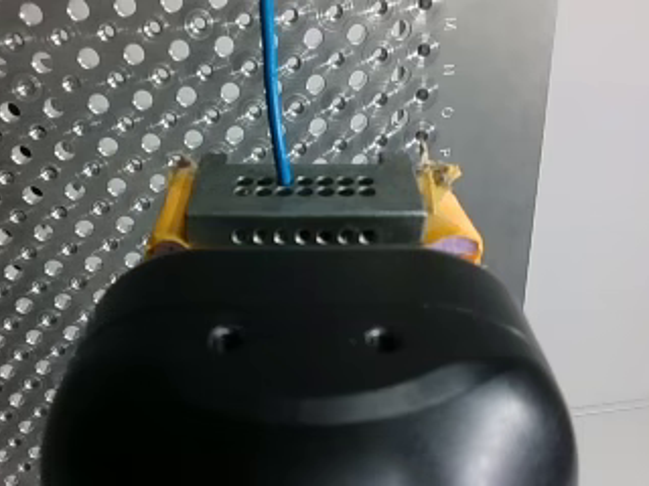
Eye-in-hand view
Query: If I'm looking through this camera, how far away is the table near (9, 122)?
[A] 9.7 centimeters [B] 16.2 centimeters [C] 27.1 centimeters
Result: C
Query: Assess if point (528, 233) is at a larger distance from the camera than point (544, 209).
[A] No [B] Yes
Result: A
Query: What distance is point (370, 136) from the camera at?
[A] 7.8 centimeters [B] 15.2 centimeters [C] 4.0 centimeters [D] 29.9 centimeters
Result: D
Query: At what distance from the camera does point (51, 96) appear?
[A] 26.9 centimeters [B] 50.7 centimeters
Result: A
Query: What distance is point (483, 27) from the camera at?
[A] 28.5 centimeters [B] 60.5 centimeters
Result: A
Query: What is the distance between the camera and point (487, 53)?
[A] 53.4 centimeters [B] 29.0 centimeters [C] 98.2 centimeters
Result: B
